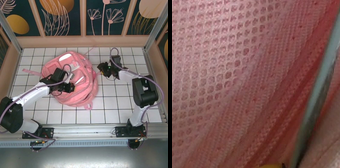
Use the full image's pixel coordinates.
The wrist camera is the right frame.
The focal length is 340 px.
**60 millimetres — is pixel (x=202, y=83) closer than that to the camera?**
No

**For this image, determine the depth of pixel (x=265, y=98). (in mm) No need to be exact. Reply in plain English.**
It's 107 millimetres away.

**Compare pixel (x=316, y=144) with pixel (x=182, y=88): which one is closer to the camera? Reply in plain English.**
Looks like pixel (x=316, y=144).

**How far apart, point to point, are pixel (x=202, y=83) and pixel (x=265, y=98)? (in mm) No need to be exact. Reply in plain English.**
Approximately 20 millimetres.

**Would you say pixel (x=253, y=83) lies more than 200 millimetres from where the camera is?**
No

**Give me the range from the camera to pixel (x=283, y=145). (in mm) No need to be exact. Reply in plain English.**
Close to 106 millimetres.

